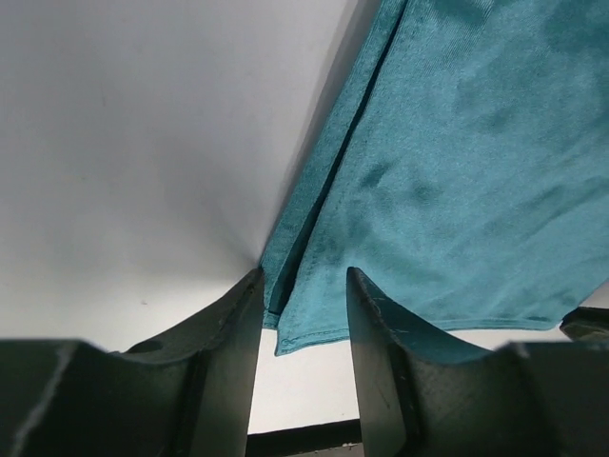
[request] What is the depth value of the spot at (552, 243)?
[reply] Roughly 202 mm.
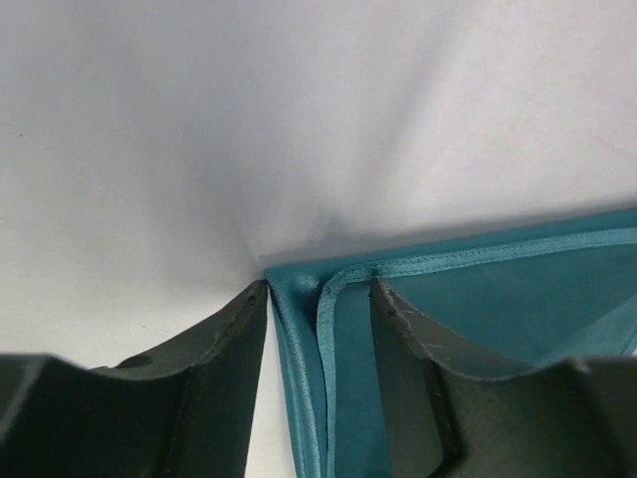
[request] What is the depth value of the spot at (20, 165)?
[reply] Roughly 109 mm.
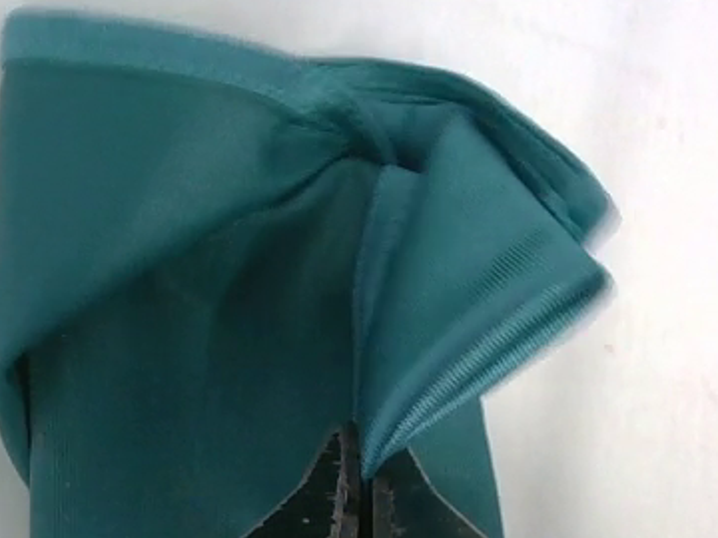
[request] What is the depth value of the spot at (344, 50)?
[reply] Roughly 192 mm.
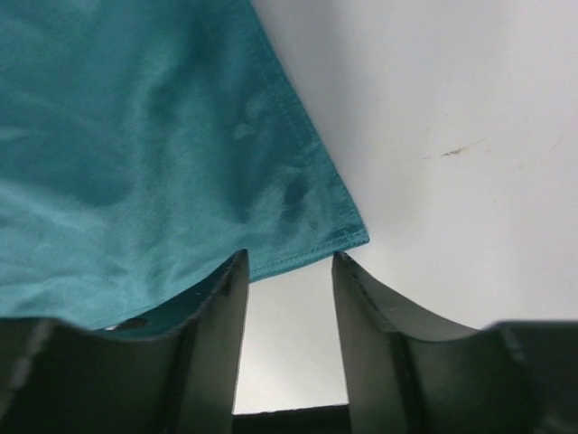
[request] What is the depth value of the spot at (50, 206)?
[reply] Roughly 184 mm.
